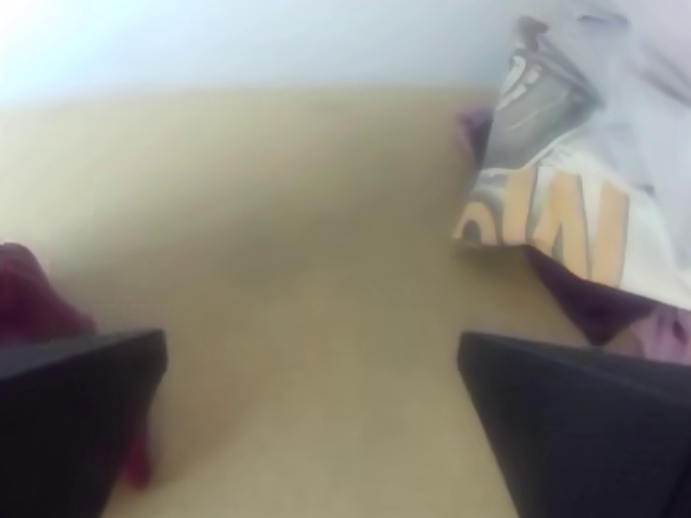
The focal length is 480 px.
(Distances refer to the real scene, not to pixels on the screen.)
Question: What distance separates the point at column 159, row 268 from the point at column 413, row 428? Use a full sentence.
Answer: The point at column 159, row 268 and the point at column 413, row 428 are 186 mm apart.

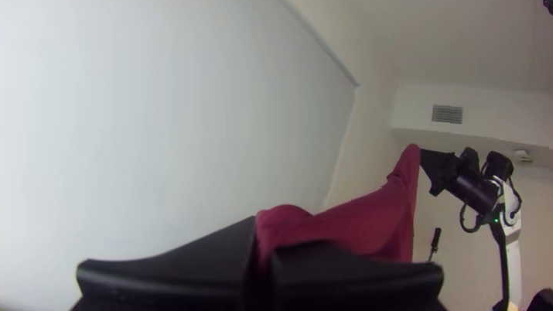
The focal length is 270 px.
Question: What distance separates the point at column 341, row 14 from the point at column 356, row 62? Use a full sentence.
Answer: The point at column 341, row 14 and the point at column 356, row 62 are 286 mm apart.

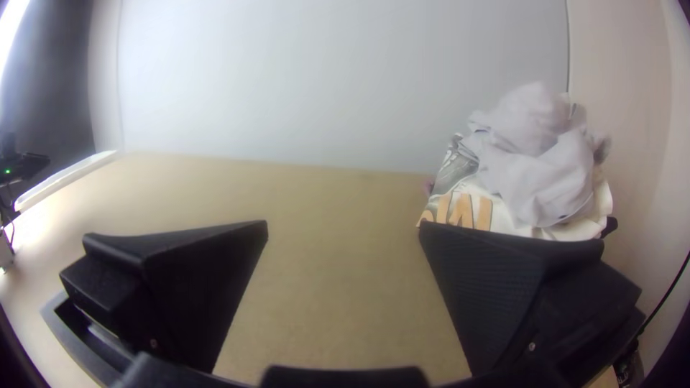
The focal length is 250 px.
Question: What distance separates the point at column 363, row 365 from the point at column 208, row 125? Use a full sentence.
Answer: The point at column 363, row 365 and the point at column 208, row 125 are 823 mm apart.

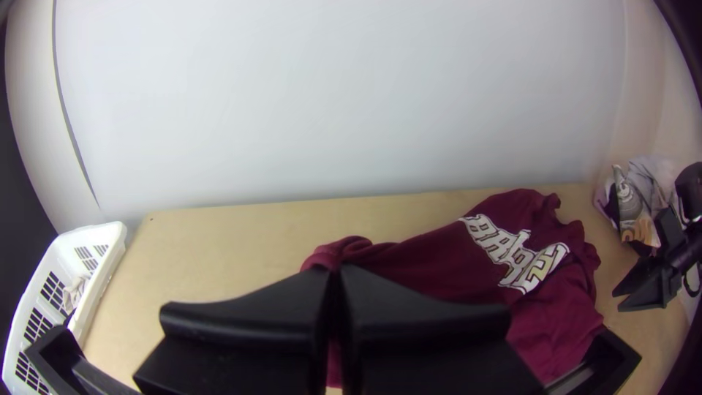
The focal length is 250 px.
Question: What distance separates the point at column 434, row 205 from the point at column 131, row 88? Use a full sentence.
Answer: The point at column 434, row 205 and the point at column 131, row 88 are 675 mm apart.

